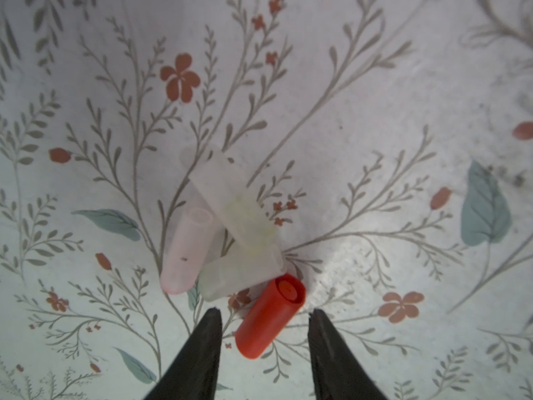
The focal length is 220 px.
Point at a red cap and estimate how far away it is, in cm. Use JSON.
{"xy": [282, 299], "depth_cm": 9.1}
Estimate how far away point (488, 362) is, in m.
0.106
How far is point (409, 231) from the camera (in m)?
0.088
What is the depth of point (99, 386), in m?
0.150
